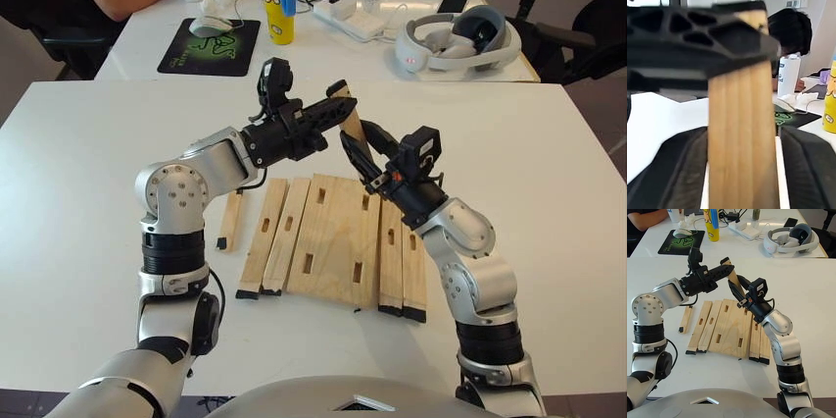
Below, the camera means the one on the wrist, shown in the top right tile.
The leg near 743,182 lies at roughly 8.4 centimeters from the camera.
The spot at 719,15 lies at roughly 10.1 centimeters from the camera.
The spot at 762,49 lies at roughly 10.0 centimeters from the camera.
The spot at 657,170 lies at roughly 6.3 centimeters from the camera.
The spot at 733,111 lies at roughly 9.5 centimeters from the camera.
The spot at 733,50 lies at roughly 9.8 centimeters from the camera.
